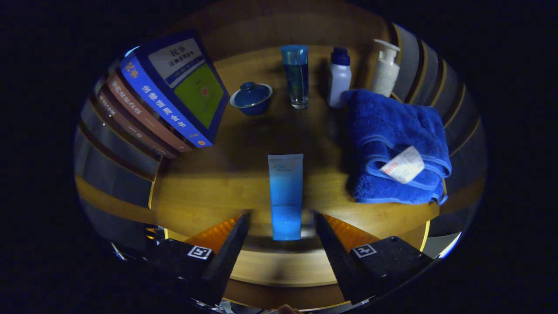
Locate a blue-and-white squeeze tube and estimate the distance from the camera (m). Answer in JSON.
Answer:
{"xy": [285, 196], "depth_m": 0.163}

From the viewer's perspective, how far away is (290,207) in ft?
0.514

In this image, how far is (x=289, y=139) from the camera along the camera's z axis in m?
0.220

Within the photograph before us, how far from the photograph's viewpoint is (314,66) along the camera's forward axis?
0.218 metres

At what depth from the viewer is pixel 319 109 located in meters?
0.242

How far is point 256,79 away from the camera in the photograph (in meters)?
0.251

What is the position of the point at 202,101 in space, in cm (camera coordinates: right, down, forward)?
(-13.8, -12.2, 19.9)

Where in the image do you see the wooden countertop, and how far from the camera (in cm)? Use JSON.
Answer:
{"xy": [209, 183], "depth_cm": 20.3}

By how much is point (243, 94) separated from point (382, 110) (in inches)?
8.20

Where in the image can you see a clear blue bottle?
[295, 76]

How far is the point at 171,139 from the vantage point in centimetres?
19.8

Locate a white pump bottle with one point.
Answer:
(386, 67)

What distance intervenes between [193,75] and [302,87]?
0.182 meters

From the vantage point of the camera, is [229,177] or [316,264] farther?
[229,177]

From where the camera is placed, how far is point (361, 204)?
15.7 cm

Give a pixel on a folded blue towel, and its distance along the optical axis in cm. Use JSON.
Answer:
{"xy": [396, 148], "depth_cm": 10.9}

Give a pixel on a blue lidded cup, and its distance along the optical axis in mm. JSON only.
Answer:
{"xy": [251, 98], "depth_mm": 203}

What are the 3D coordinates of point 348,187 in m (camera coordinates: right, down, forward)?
(0.087, 0.038, 0.172)

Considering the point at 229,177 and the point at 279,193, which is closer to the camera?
the point at 279,193

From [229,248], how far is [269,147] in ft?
0.556

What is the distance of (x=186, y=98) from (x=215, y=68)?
0.416ft

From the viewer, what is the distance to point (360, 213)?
0.498ft

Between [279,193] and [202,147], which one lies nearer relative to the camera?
[279,193]
